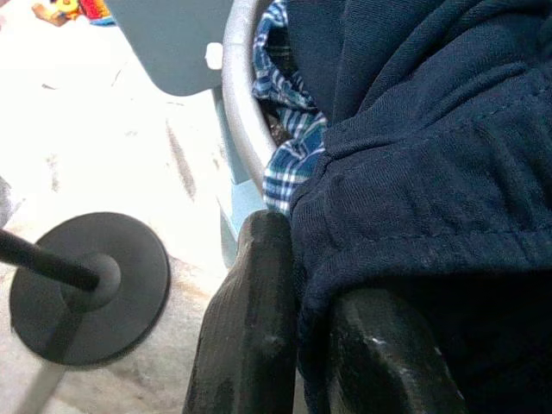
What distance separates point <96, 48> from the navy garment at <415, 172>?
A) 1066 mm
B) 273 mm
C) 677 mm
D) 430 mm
A)
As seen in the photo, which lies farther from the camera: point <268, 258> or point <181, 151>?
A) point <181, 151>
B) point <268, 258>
A)
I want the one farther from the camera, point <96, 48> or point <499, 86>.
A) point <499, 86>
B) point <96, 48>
B)
